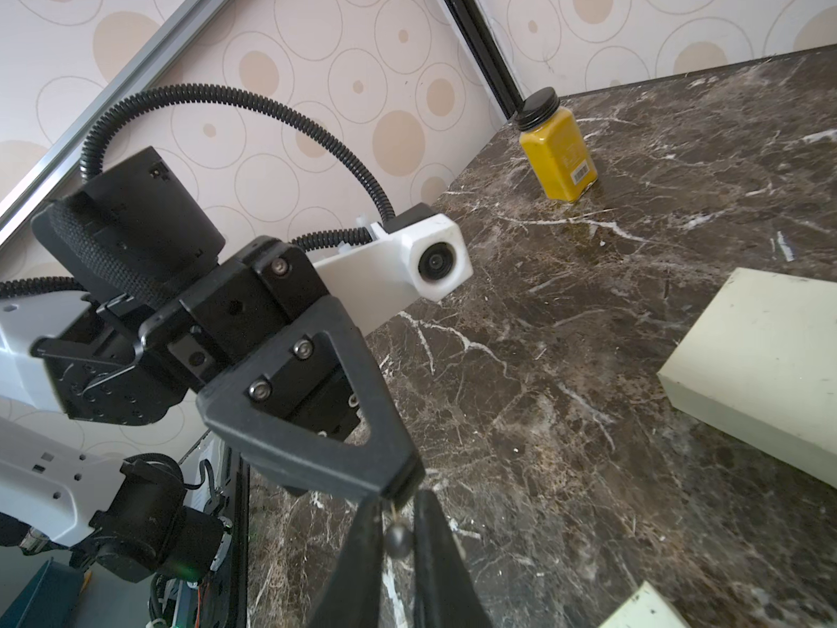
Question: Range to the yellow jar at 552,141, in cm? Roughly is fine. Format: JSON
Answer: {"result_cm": 35}

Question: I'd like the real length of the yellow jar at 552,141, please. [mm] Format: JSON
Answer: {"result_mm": 111}

